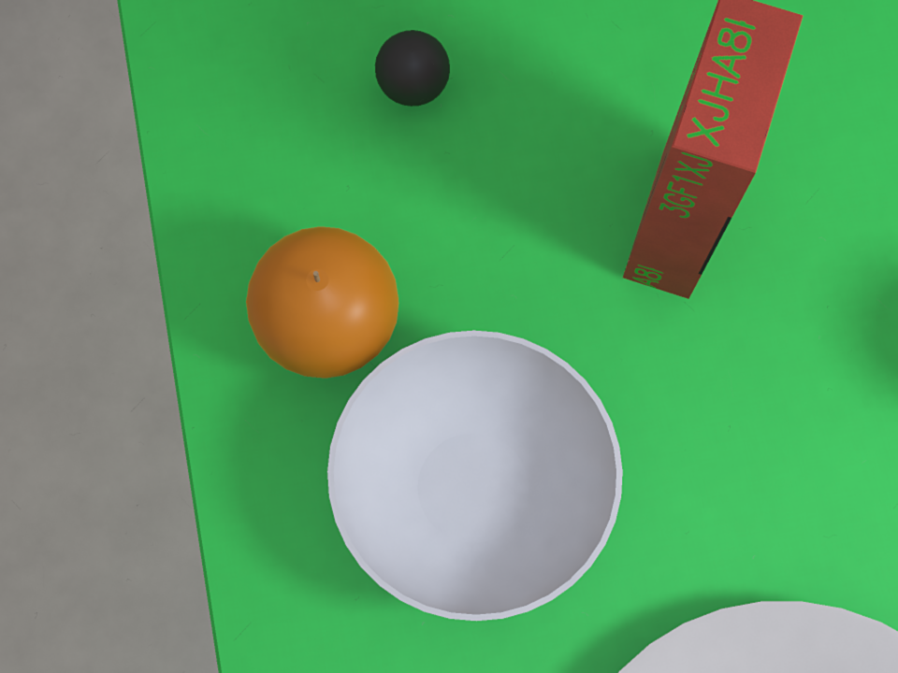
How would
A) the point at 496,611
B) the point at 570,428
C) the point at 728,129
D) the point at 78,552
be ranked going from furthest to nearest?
1. the point at 78,552
2. the point at 570,428
3. the point at 496,611
4. the point at 728,129

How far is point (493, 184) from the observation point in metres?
0.83

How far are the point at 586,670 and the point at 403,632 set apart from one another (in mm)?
97

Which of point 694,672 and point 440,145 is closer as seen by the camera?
point 694,672

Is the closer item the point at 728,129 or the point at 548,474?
the point at 728,129

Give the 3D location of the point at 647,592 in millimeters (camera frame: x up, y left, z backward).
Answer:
(-134, -104, -763)

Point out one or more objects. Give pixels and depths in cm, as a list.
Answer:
- bowl [474, 475]: 77.7 cm
- box [713, 143]: 64.3 cm

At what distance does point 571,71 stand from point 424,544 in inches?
11.46

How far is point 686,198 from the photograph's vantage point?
27.09 inches

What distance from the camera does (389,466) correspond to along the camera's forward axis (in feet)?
2.54

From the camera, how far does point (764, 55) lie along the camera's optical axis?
2.150 feet

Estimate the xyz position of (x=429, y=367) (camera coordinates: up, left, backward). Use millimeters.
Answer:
(-17, 10, -770)

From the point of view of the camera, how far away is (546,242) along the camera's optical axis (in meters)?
0.82

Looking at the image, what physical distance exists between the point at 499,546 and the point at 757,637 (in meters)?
0.14

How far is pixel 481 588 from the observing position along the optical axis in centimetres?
74.7

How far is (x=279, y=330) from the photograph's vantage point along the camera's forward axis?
0.74 m

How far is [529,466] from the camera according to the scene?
77.8 centimetres

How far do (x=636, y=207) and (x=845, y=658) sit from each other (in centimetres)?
27.0
